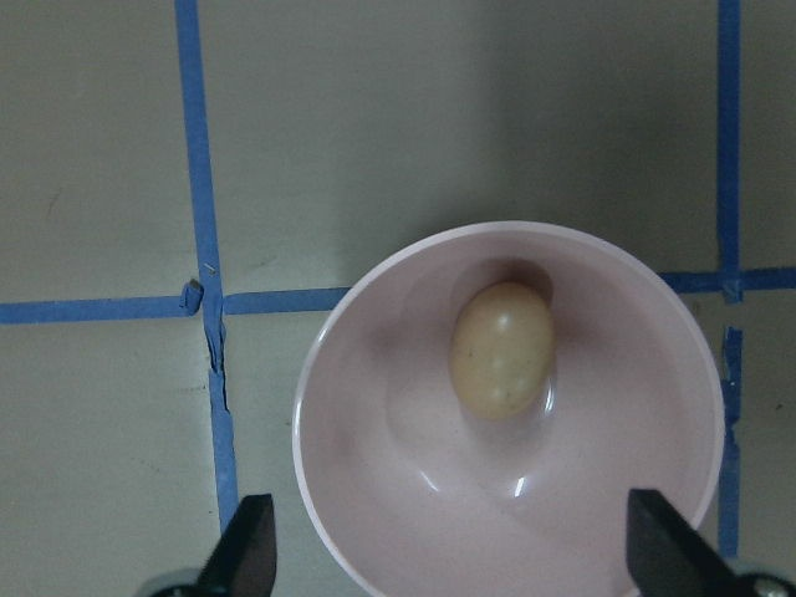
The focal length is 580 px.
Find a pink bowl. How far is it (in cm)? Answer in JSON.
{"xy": [432, 500], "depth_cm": 25.2}
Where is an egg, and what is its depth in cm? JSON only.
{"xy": [504, 336], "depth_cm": 22.7}
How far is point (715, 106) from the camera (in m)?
0.252
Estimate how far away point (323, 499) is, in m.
0.206
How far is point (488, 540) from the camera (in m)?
0.241
